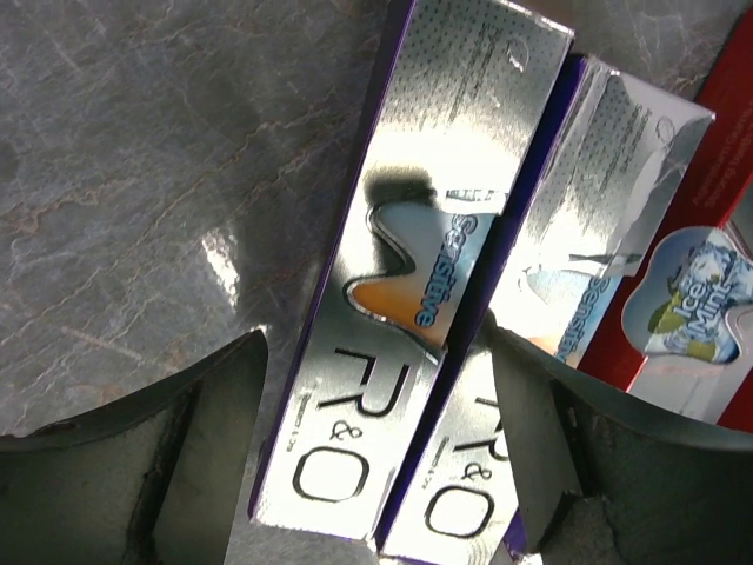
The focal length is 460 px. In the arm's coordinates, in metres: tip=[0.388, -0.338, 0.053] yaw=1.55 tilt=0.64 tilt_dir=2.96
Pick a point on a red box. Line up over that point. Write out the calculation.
Red box: at (698, 308)
Going straight down, the gripper lands at: (377, 341)
Error right in the image ≈ 0.115 m
Error up in the image ≈ 0.005 m
Image right, in the arm's axes = (cos(yaw), sin(yaw)) = (cos(1.55), sin(1.55)) = (0.021, 1.000)
Image up, in the arm's axes = (-sin(yaw), cos(yaw)) = (-1.000, 0.021)
Move = error right · image right + error up · image up = 0.115 · (0.021, 1.000) + 0.005 · (-1.000, 0.021) = (-0.003, 0.115) m
New position = tip + move = (0.388, -0.338) + (-0.003, 0.115) = (0.385, -0.223) m
Distance to move = √((-0.003)² + 0.115²) = 0.115 m
Lined up already (within 0.02 m)? 0.115 ≥ 0.02, so no
